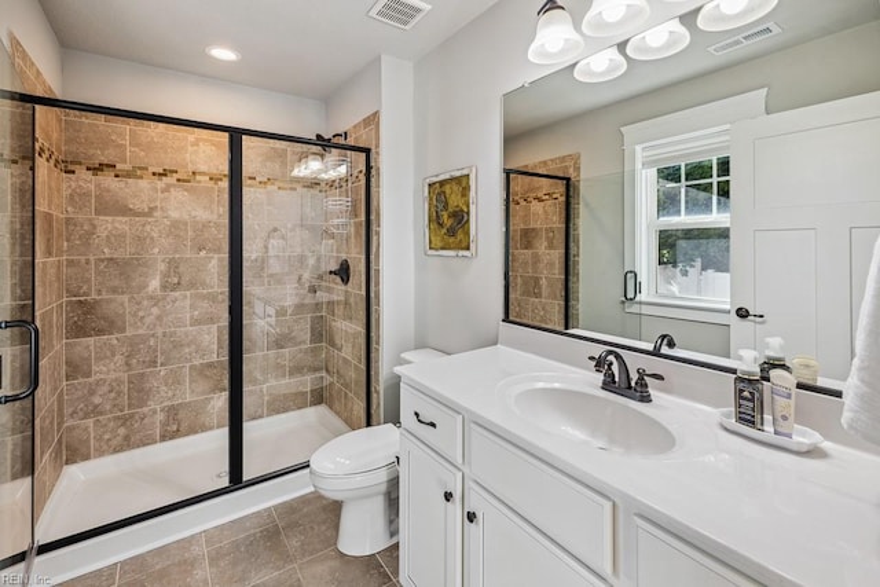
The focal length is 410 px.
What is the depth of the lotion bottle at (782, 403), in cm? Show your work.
Edges: (782, 369), (786, 437)
True size ~ 15.6 cm
Size in pixels = sqrt((786 - 782)**2 + (437 - 369)**2) = 68 px
Distance = focal length * true size / size in pixels = 410 * 15.6 / 68 = 94.1 cm
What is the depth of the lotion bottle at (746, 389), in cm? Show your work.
Edges: (748, 349), (748, 427)
True size ~ 18.9 cm
Size in pixels = 427 - 349 = 78 px
Distance = focal length * true size / size in pixels = 410 * 18.9 / 78 = 99.3 cm
